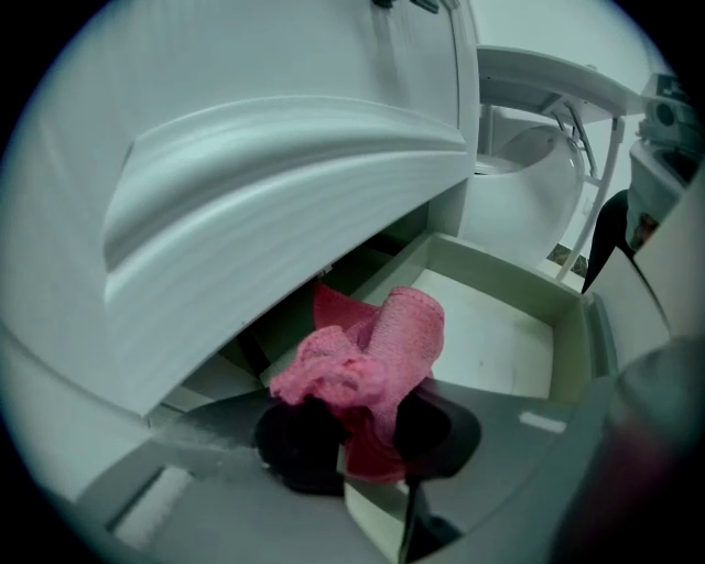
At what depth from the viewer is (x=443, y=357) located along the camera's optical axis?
0.153 meters

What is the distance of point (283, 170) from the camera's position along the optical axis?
0.033m

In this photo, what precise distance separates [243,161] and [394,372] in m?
0.085

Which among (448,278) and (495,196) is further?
(495,196)

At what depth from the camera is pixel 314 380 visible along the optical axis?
6.6 cm

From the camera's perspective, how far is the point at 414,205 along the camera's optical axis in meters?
0.085

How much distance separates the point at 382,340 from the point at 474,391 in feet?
0.171

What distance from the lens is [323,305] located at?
0.118m

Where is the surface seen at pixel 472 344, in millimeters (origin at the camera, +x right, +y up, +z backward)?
(127, -65, -156)

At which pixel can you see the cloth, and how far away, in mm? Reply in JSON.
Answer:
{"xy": [380, 346], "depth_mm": 73}

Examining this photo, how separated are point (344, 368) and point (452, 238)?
0.703ft

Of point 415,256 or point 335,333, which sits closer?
point 335,333

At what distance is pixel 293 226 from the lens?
1.61 inches

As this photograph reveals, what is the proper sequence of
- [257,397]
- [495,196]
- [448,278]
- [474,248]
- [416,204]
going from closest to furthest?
[257,397]
[416,204]
[474,248]
[448,278]
[495,196]

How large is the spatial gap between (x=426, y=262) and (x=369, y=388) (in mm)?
217

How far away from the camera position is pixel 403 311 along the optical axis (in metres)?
0.081

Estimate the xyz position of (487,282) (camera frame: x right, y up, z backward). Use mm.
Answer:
(176, 4, -189)

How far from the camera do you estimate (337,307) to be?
118mm
